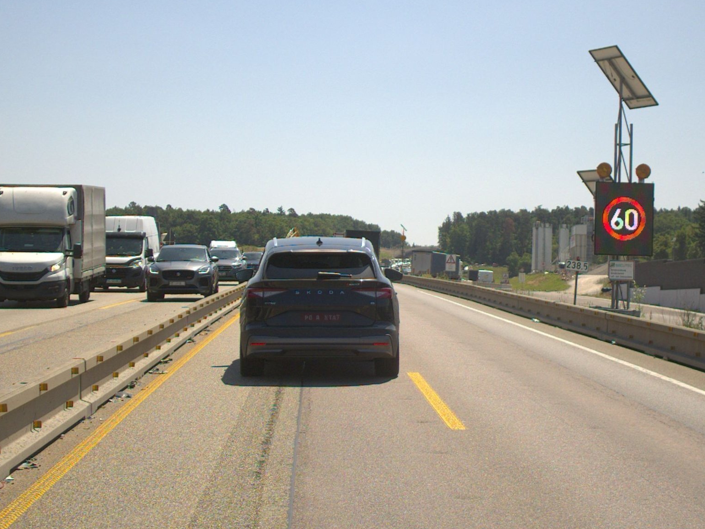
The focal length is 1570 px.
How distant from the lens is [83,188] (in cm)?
4079

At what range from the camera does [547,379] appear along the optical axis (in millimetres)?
17847

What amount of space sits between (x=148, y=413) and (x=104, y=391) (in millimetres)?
811

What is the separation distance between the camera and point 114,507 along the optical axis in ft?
29.7

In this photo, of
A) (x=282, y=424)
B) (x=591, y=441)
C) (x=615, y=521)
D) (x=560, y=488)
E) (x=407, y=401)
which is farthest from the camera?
(x=407, y=401)

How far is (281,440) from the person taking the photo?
39.7 ft

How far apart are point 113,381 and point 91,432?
2.36 metres

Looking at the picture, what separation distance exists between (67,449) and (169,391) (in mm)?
4405

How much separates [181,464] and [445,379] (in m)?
7.17

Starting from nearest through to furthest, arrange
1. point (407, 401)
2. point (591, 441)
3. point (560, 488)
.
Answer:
point (560, 488) < point (591, 441) < point (407, 401)

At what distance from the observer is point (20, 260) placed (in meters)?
39.2

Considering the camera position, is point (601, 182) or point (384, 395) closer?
point (384, 395)

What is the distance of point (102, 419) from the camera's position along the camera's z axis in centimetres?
1345

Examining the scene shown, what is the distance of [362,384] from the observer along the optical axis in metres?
16.8

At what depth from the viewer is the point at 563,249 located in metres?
35.7

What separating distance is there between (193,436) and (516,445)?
2546 millimetres

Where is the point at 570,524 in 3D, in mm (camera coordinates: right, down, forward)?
(1190, 1411, 8601)

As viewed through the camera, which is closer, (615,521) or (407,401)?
(615,521)

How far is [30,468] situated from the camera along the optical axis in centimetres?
1048

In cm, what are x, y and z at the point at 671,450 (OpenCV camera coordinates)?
(236, 136, 1166)

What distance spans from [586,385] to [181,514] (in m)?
9.09

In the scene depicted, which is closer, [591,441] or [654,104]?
[591,441]

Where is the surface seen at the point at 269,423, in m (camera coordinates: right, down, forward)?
(-0.70, 1.32, 13.19)
